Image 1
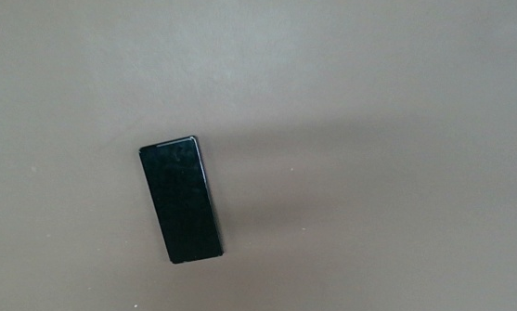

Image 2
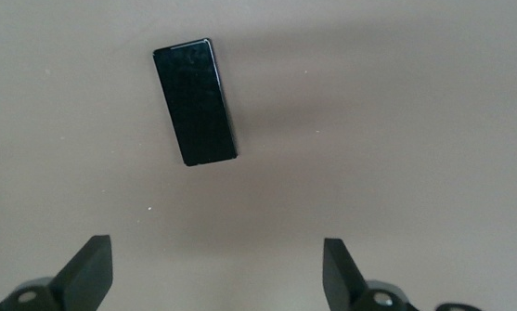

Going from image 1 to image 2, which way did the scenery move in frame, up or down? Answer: up
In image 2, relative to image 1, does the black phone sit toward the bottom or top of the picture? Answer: top
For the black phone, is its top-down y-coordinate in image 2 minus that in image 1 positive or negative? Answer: negative
